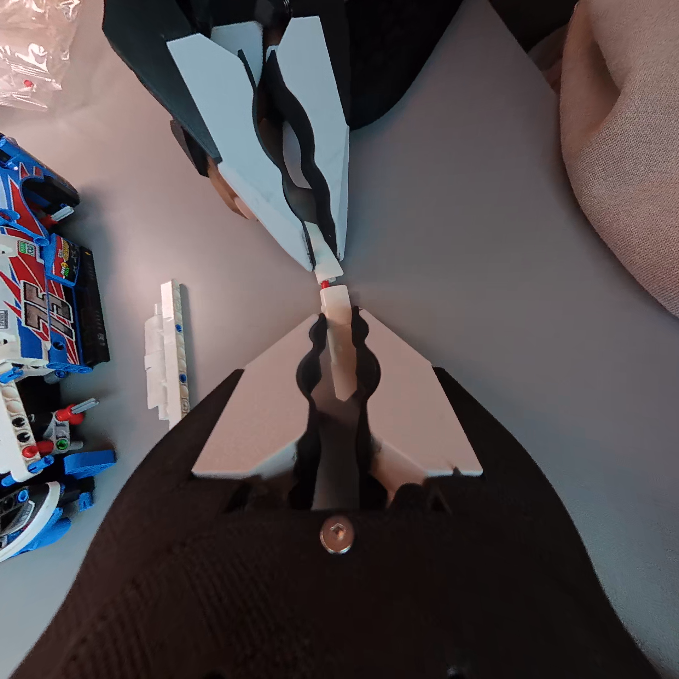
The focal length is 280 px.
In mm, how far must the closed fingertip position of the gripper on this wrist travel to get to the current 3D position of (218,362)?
78

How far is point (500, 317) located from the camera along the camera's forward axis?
139 millimetres

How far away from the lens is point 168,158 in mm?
228

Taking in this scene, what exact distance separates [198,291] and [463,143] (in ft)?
0.61

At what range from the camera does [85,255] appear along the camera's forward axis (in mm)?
209

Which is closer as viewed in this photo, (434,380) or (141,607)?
(141,607)

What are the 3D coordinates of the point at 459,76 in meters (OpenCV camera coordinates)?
(0.078, -0.171, 0.185)

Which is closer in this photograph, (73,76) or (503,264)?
(503,264)

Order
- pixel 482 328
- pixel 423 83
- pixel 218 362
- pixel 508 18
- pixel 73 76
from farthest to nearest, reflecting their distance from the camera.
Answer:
pixel 73 76 > pixel 508 18 > pixel 423 83 > pixel 218 362 > pixel 482 328

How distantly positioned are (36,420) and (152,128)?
0.790 ft

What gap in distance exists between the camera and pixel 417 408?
8.0cm

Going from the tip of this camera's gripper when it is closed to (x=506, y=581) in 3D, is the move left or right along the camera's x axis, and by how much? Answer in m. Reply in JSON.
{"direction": "right", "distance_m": 0.026}

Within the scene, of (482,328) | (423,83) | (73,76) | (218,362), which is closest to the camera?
(482,328)

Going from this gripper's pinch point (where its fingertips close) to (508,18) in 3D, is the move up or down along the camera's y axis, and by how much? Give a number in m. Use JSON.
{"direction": "up", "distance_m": 0.281}

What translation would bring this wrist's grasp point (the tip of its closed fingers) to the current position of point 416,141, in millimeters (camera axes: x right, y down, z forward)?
(49, -110, 27)

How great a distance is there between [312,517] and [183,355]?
150 millimetres

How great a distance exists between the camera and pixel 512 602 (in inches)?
1.69

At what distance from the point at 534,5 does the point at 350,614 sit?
0.44 m

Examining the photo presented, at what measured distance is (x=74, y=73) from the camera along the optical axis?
299mm

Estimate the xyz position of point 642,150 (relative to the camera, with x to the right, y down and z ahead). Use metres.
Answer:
(0.121, -0.076, 0.114)

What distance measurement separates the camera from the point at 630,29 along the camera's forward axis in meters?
0.11

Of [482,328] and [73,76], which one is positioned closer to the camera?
[482,328]

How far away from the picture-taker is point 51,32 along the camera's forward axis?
0.855ft

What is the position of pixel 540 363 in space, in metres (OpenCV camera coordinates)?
(0.091, 0.011, 0.129)

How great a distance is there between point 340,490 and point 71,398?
18.2cm

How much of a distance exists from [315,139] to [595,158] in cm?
12.7

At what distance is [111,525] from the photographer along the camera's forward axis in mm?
55
